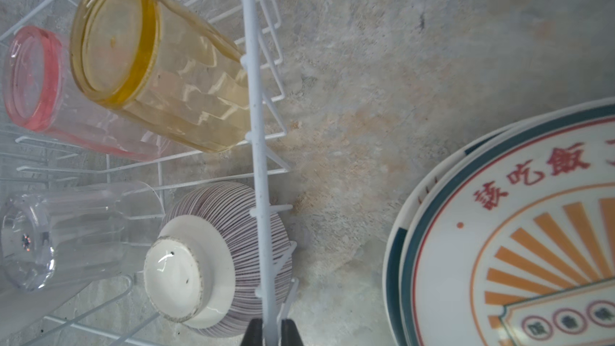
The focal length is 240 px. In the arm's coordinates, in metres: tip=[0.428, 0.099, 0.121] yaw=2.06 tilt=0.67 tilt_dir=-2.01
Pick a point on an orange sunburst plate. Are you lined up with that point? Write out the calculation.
Orange sunburst plate: pixel (544, 277)
Going straight down, the gripper lands at: (326, 268)
Gap right in the image ≈ 0.112 m
Gap up in the image ≈ 0.012 m (measured parallel to the ground, though from here the point appears below the landing spot)
Image right, in the arm's axes = (cos(yaw), sin(yaw)) = (cos(2.06), sin(2.06)) = (-0.470, 0.883)
Image up, in the arm's axes = (-sin(yaw), cos(yaw)) = (-0.883, -0.470)
Move = gap right * image right + gap up * image up = 0.112 * (-0.470, 0.883) + 0.012 * (-0.883, -0.470) = (-0.063, 0.093) m
Target = tip + move = (0.428, 0.099) + (-0.063, 0.093) = (0.365, 0.192) m
Distance to move = sqrt((-0.063)^2 + 0.093^2) = 0.112 m
Lined up (within 0.02 m)? 0.112 >= 0.02, so no
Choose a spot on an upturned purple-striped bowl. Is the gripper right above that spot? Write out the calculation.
Upturned purple-striped bowl: pixel (213, 262)
Going straight down, the gripper lands at: (326, 268)
Gap right in the image ≈ -0.048 m
Gap up in the image ≈ 0.016 m
Image right, in the arm's axes = (cos(yaw), sin(yaw)) = (cos(2.06), sin(2.06)) = (-0.470, 0.883)
Image up, in the arm's axes = (-sin(yaw), cos(yaw)) = (-0.883, -0.470)
Move = gap right * image right + gap up * image up = -0.048 * (-0.470, 0.883) + 0.016 * (-0.883, -0.470) = (0.008, -0.050) m
Target = tip + move = (0.428, 0.099) + (0.008, -0.050) = (0.436, 0.049) m
Distance to move = sqrt(0.008^2 + (-0.050)^2) = 0.051 m
Lined up (within 0.02 m)? 0.051 >= 0.02, so no
